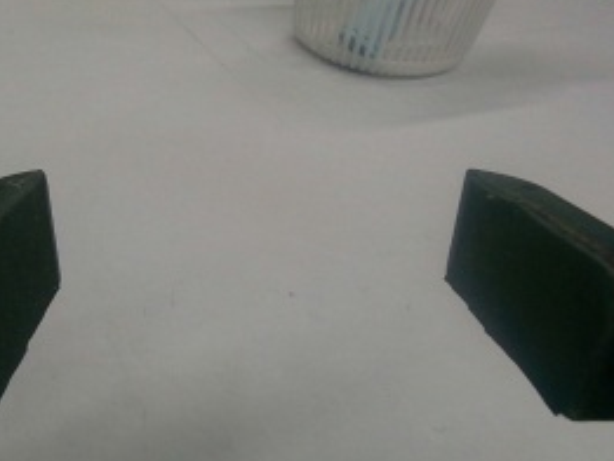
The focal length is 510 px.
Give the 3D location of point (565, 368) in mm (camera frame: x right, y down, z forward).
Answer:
(39, 21, 84)

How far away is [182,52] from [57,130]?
11.3 centimetres

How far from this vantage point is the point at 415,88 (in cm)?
33.6

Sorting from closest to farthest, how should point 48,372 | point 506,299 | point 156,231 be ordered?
point 506,299 → point 48,372 → point 156,231

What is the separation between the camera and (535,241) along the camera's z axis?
0.089 meters

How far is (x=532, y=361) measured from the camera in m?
0.090

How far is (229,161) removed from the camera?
234mm

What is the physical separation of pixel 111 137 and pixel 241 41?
5.71 inches

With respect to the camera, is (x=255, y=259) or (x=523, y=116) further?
(x=523, y=116)

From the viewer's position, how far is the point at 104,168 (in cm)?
21.0

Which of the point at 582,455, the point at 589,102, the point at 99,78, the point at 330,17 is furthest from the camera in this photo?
the point at 589,102

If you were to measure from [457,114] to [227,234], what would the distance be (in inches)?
7.27

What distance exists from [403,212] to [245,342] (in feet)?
0.340

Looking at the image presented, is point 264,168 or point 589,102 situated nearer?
point 264,168

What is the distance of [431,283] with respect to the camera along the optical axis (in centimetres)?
20.5

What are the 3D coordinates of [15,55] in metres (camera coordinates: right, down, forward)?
(-0.162, -0.098, 0.263)

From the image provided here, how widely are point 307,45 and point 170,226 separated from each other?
0.629 feet

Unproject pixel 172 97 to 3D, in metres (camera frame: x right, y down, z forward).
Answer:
(-0.072, -0.071, 0.264)

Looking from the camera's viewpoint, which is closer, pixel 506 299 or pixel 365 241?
pixel 506 299

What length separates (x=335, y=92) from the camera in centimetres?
30.8

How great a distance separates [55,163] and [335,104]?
15.8 cm

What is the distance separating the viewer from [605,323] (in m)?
0.077

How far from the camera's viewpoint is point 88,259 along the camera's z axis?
17.1 cm
